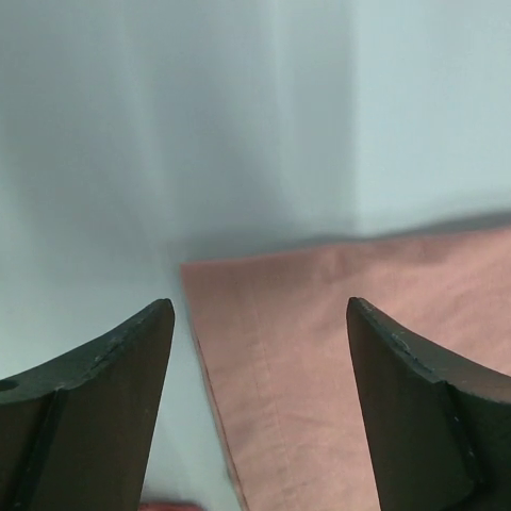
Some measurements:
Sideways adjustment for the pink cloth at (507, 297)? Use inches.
right by 4.1 inches
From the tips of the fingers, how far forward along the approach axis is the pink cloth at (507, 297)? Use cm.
1.6 centimeters
